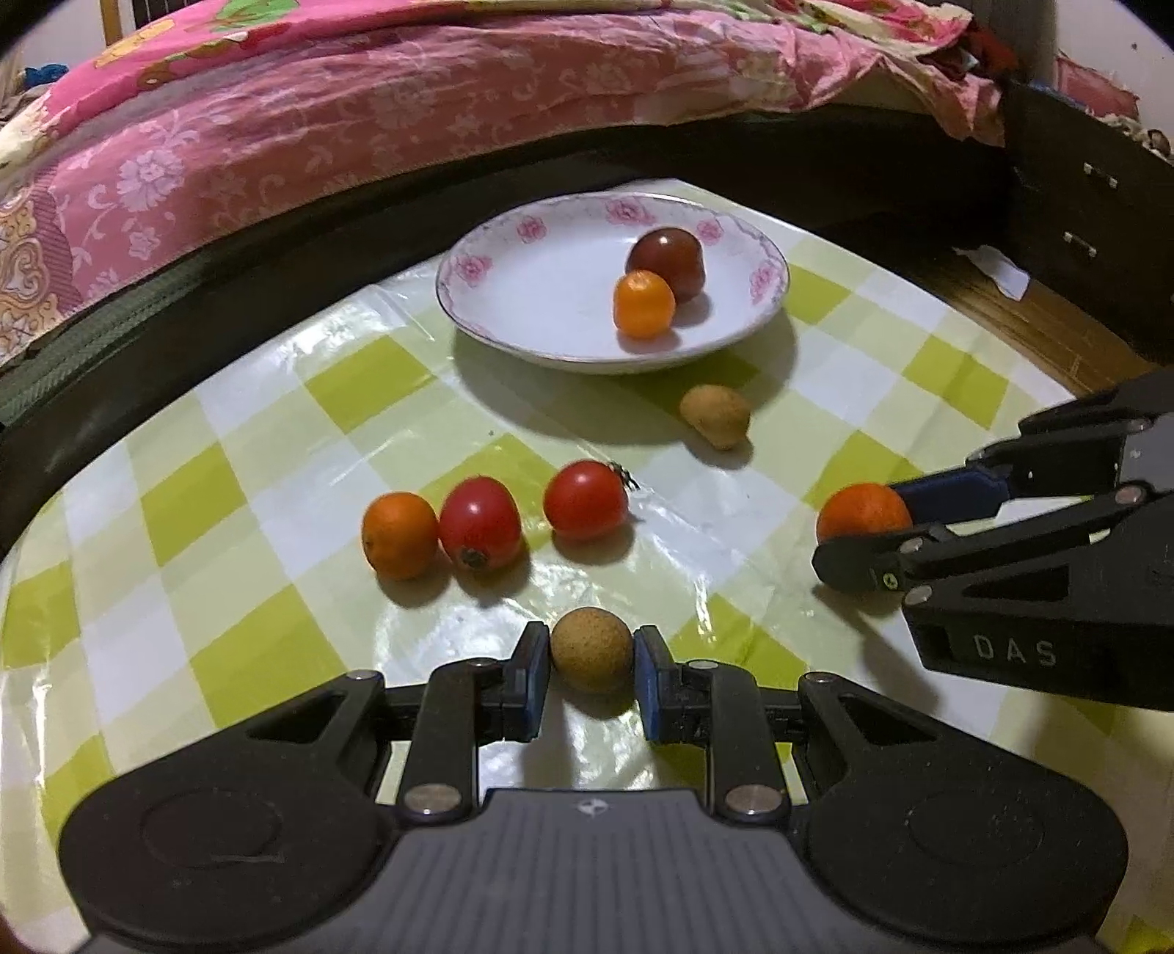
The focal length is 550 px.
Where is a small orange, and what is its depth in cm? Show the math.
Pixel: (401, 531)
Opposite edges: (399, 492), (399, 580)
Apparent span = 580 - 492 = 88 px
Physical span ≈ 3.0 cm
Depth = focal length * physical span / apparent span = 550 * 3.0 / 88 = 18.8 cm
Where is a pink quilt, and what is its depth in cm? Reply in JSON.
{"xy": [230, 114], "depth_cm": 20.4}
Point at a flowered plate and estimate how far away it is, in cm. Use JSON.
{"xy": [527, 282], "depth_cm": 29.5}
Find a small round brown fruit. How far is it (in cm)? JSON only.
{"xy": [670, 253], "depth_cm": 25.2}
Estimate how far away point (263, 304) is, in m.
0.28
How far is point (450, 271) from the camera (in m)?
0.27
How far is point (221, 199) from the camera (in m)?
0.22
